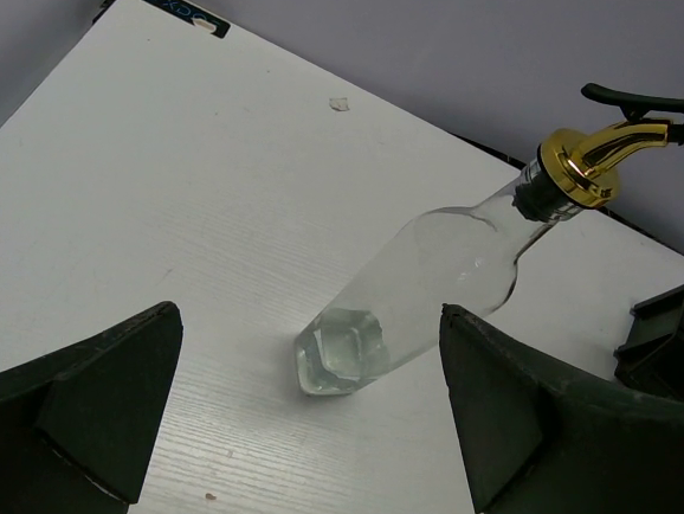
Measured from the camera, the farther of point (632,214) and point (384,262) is point (632,214).
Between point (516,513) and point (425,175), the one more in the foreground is point (516,513).
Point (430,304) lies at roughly 24.2 centimetres from the camera.
